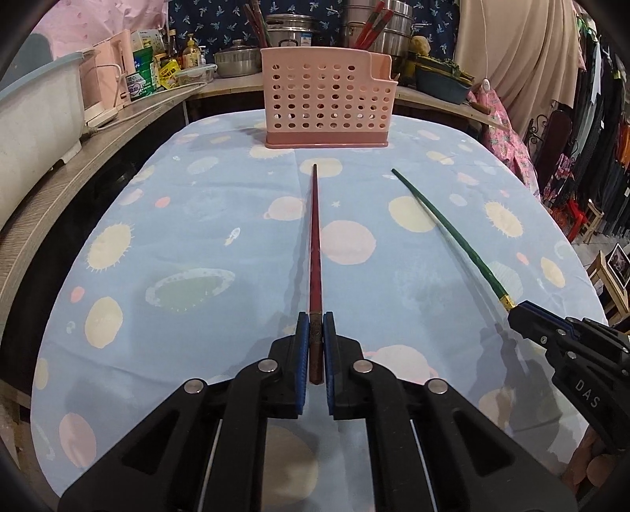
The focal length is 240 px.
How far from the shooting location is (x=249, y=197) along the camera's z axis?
0.235m

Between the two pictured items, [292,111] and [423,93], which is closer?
[292,111]

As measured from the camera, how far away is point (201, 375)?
0.123m

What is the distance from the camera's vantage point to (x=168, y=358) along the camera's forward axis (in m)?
0.127

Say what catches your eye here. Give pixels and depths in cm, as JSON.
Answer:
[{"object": "pink basket", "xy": [329, 106], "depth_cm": 28.0}, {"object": "red chopstick", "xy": [315, 244], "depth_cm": 18.1}]

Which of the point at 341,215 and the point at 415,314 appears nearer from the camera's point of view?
the point at 415,314

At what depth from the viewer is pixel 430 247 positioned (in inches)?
7.89

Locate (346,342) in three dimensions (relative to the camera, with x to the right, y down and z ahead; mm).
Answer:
(13, 36, 96)

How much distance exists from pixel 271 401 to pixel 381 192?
0.234m

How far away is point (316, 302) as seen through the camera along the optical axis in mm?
140

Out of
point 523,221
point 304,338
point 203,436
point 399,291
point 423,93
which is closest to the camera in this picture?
point 203,436

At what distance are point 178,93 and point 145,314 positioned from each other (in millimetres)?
570

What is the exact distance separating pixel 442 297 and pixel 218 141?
1.218ft

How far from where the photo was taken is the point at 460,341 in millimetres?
142

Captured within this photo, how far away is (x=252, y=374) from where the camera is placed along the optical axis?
0.230 ft

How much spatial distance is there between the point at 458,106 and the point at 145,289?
0.981 metres

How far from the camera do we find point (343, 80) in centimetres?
25.2

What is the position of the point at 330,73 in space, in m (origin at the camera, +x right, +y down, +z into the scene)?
(0.018, -0.230, 0.244)
